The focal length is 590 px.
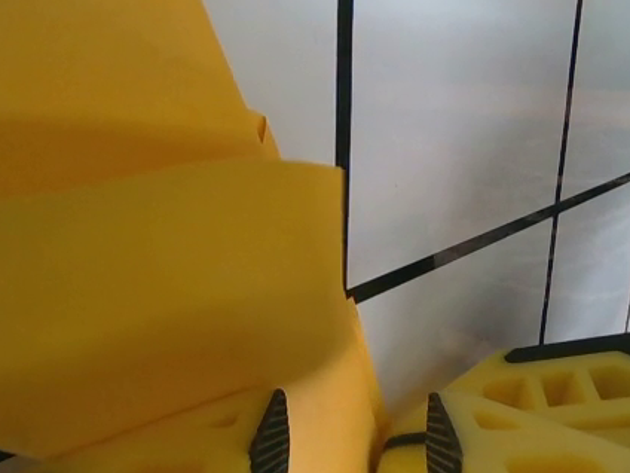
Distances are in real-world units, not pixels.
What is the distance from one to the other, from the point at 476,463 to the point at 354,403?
0.05m

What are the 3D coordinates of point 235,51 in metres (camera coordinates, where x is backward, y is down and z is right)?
(-0.084, -0.027, -0.011)

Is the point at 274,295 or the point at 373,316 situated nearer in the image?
the point at 274,295

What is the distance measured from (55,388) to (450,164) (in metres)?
0.09

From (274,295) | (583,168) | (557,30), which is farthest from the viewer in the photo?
(583,168)

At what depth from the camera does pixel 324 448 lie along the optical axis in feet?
0.36

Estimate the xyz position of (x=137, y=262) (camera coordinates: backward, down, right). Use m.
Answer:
(-0.075, 0.003, -0.022)

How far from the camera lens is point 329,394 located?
4.25 inches

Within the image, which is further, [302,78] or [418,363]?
[418,363]

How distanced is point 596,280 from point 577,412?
12.1 centimetres

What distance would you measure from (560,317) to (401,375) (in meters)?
0.10

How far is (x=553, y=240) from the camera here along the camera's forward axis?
0.18 m

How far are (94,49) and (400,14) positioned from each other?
0.197 feet

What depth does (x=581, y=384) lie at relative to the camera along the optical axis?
0.412 ft

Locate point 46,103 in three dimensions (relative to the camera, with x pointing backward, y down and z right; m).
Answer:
(-0.067, -0.015, -0.030)

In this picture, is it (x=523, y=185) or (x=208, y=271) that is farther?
(x=523, y=185)

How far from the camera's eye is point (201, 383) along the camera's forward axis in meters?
0.09

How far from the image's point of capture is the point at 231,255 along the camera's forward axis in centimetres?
8.4

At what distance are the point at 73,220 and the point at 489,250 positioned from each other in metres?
0.11

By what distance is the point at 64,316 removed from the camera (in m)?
0.07

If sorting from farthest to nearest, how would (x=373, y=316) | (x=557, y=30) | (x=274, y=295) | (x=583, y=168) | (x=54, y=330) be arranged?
1. (x=583, y=168)
2. (x=557, y=30)
3. (x=373, y=316)
4. (x=274, y=295)
5. (x=54, y=330)

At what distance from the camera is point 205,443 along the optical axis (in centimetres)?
7.5

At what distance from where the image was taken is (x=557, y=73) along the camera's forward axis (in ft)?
0.53
